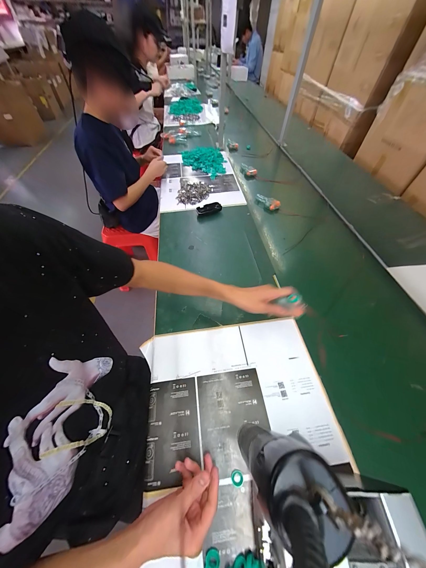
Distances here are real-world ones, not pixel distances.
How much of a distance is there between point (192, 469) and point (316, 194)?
117.8cm

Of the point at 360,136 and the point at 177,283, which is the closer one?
the point at 177,283

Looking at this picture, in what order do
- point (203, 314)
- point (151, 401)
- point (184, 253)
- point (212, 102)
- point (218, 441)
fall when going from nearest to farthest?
point (218, 441)
point (151, 401)
point (203, 314)
point (184, 253)
point (212, 102)

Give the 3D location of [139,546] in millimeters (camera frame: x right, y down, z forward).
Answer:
(-104, 373, 274)

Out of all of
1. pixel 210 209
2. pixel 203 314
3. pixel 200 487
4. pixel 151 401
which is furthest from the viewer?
pixel 210 209

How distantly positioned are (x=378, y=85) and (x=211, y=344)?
6.093 ft

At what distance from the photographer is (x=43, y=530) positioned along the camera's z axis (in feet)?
0.961

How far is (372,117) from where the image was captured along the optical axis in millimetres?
1280

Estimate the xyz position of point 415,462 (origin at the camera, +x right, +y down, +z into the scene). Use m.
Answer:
(0.408, 0.360, 0.390)

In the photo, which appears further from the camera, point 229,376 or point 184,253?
point 184,253

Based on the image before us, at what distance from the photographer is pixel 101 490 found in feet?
1.233

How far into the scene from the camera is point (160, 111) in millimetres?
2145

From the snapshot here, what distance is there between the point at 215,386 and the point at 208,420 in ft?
0.219

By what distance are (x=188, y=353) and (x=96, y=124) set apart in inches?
39.46

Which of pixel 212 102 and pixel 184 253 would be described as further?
pixel 212 102

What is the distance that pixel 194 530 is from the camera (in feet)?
0.936

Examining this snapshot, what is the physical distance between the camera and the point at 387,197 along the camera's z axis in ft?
3.243

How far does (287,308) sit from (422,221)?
0.956 meters

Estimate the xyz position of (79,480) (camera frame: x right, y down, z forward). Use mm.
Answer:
(-233, 342, 338)

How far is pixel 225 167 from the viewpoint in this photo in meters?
1.087

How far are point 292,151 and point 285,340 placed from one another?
4.651 ft

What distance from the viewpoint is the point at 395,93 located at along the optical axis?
1106 mm

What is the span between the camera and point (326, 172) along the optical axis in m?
1.301
